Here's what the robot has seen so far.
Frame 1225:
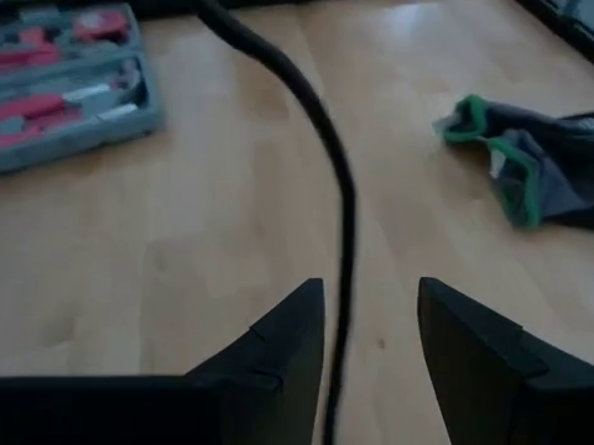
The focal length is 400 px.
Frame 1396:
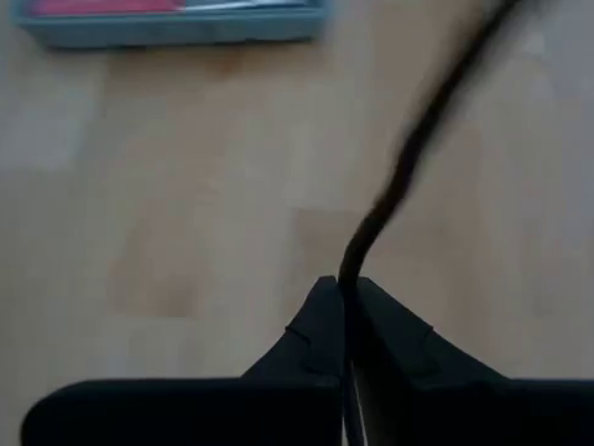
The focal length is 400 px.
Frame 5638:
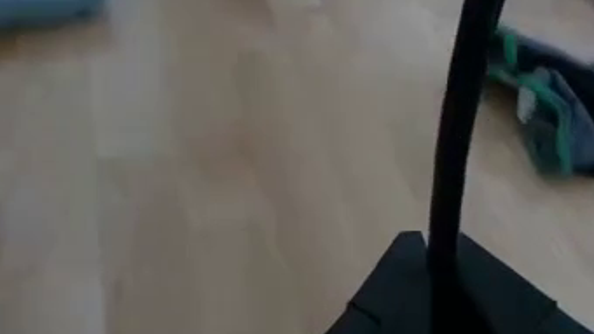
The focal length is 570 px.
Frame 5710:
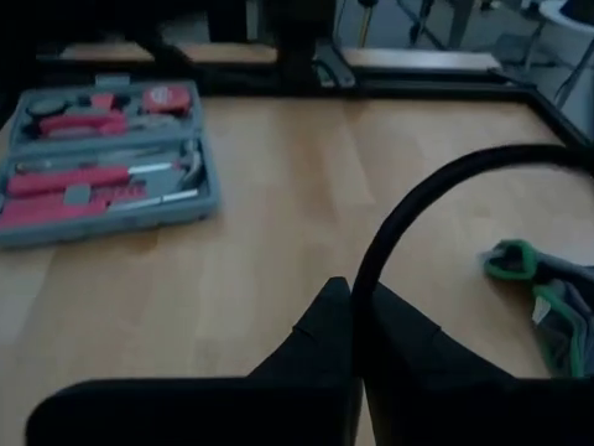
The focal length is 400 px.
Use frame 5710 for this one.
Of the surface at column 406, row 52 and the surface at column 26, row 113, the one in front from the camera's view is the surface at column 26, row 113.
